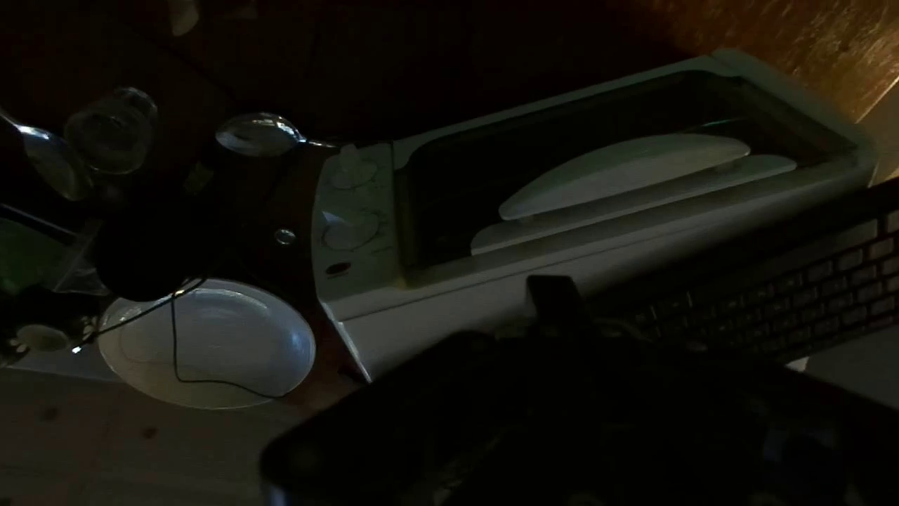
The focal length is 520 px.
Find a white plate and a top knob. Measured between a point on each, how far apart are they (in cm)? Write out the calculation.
White plate: pixel (210, 345), depth ≈ 58.4 cm
Top knob: pixel (350, 230), depth ≈ 35.4 cm
Offset across the image ≈ 23.6 cm
Depth offset = 58.4 − 35.4 = 23.0 cm
Distance = √(offset across the image² + depth offset²) = √(23.6² + 23.0²) = 33.0 cm
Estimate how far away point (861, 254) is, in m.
0.328
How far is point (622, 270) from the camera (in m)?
0.334
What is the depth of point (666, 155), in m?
0.286
